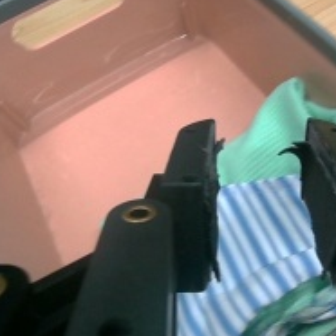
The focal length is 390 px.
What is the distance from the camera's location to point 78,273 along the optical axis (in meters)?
0.074

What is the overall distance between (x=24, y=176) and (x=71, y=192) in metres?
0.037

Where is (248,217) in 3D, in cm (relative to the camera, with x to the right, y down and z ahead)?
(4.3, 2.7, 20.7)

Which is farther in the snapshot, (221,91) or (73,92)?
(73,92)

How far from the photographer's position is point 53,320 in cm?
6.9

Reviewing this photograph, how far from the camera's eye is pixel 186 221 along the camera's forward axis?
0.081 m

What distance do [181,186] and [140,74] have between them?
0.257m

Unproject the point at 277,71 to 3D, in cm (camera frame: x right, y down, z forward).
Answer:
(7.0, -6.2, 24.4)

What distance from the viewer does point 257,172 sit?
216 mm

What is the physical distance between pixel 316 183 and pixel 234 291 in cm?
10.8

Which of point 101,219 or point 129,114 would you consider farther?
point 129,114

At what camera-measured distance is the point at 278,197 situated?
8.06 inches

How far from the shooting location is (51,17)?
28.4 cm

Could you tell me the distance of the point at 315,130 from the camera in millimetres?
99

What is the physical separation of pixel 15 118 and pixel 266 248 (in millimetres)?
213

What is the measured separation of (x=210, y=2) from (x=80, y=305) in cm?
26.9

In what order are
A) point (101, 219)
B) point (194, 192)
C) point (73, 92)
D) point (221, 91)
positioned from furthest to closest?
point (73, 92)
point (221, 91)
point (101, 219)
point (194, 192)

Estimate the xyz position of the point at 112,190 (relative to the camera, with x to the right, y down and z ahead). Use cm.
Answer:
(-3.6, 1.5, 27.7)

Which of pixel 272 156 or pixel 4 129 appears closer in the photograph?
pixel 272 156

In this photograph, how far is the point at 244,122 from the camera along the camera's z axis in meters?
0.275

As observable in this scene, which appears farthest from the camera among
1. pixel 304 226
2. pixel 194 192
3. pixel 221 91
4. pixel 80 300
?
pixel 221 91

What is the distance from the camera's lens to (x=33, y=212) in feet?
0.884

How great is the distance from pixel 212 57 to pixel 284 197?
154mm
